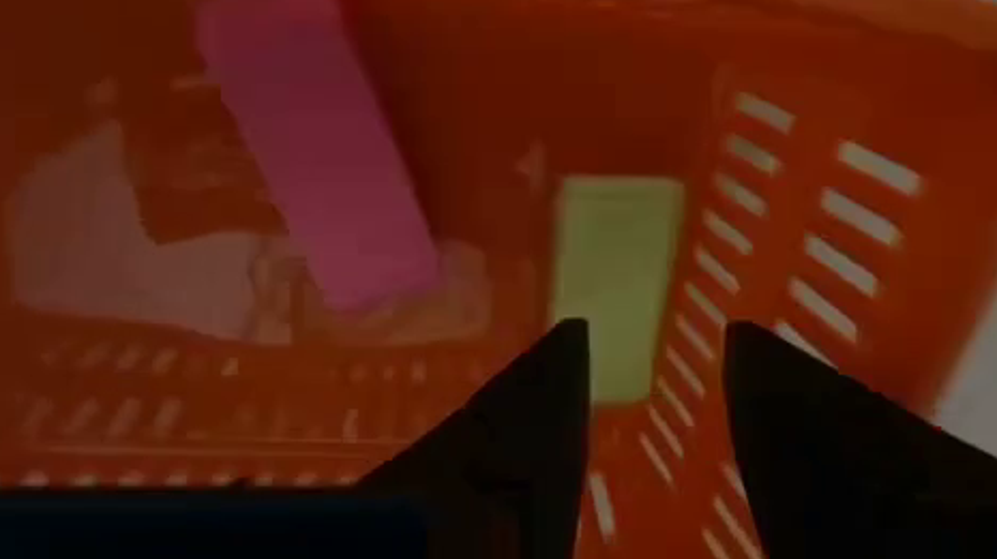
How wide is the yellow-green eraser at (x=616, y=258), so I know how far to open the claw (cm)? 2.2 centimetres or so.
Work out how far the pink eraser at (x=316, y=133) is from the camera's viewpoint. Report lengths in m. About 0.108 metres.
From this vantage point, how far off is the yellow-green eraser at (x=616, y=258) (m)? It's 0.129 metres away.
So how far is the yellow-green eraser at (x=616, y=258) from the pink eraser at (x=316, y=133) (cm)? About 5.5 centimetres, straight-line.
